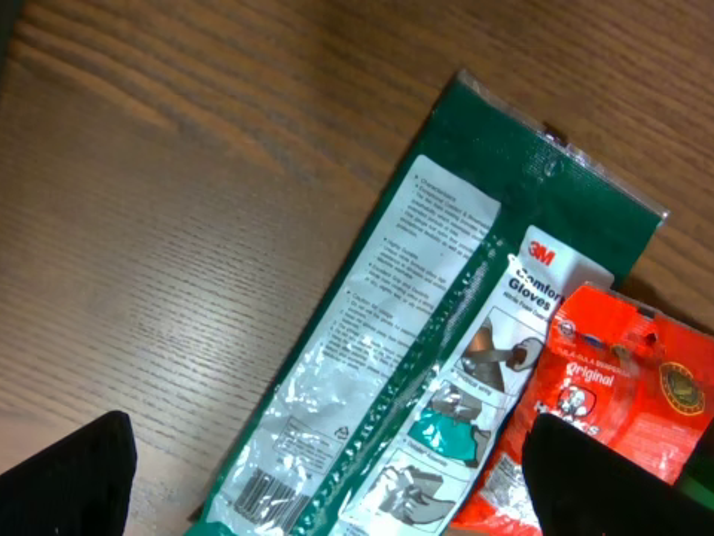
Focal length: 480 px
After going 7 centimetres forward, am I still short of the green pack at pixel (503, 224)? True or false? true
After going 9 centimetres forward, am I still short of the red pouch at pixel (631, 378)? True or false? true
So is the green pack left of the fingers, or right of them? right
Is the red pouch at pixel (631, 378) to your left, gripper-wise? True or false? false
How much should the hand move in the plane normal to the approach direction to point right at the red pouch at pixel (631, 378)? 16.2 centimetres right / 9.0 centimetres down
